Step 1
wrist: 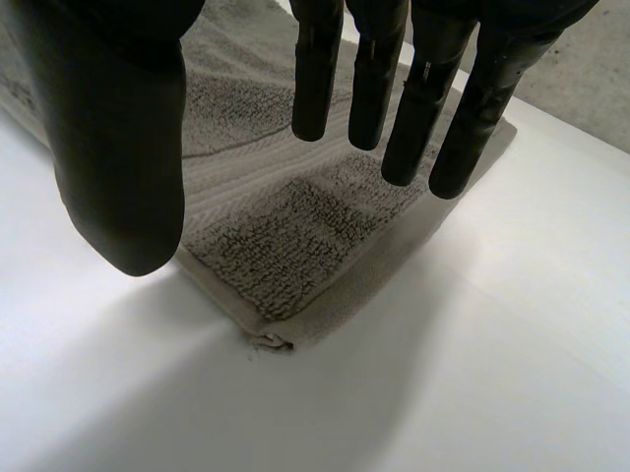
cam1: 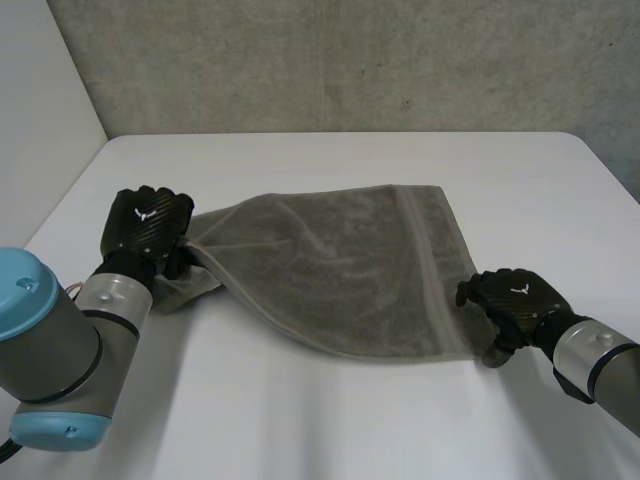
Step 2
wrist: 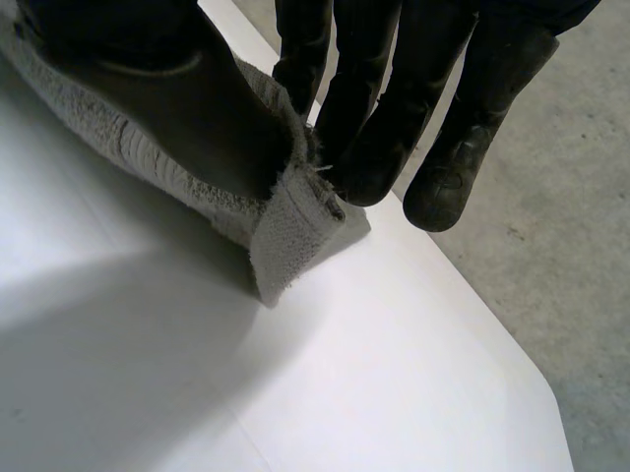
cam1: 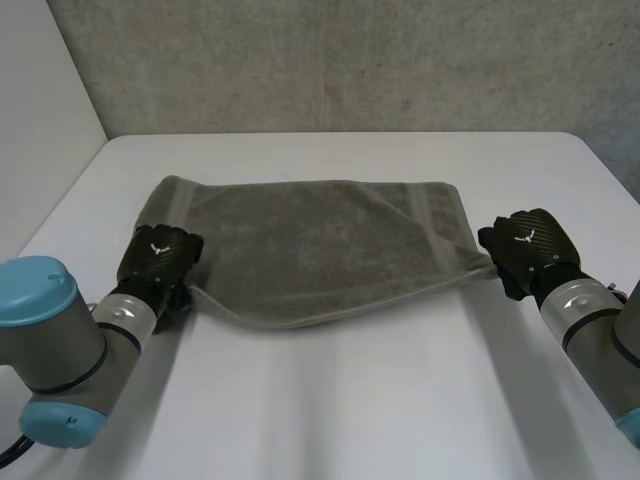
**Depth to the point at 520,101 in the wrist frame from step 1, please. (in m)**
0.599 m

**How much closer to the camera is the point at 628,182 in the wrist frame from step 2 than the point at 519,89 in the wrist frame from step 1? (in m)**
0.086 m

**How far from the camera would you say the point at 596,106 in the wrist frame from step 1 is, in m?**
0.561 m

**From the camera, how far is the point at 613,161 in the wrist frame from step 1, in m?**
0.483 m

